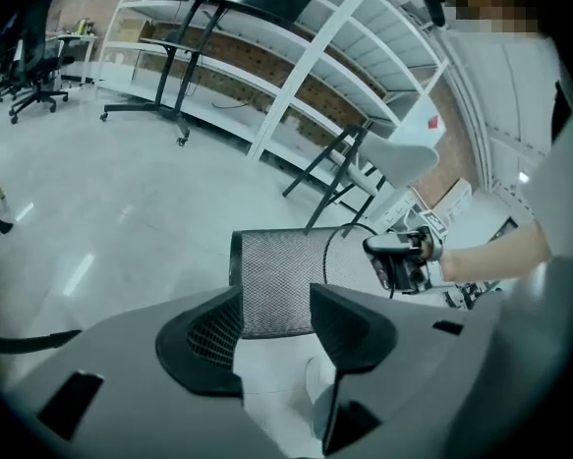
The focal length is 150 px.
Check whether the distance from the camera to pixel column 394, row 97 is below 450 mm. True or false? False
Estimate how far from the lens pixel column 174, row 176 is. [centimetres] About 58 cm
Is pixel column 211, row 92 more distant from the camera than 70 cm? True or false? True
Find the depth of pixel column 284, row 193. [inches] About 40 in
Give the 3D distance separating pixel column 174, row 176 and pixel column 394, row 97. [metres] About 2.17 m
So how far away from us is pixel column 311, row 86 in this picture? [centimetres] About 119 cm
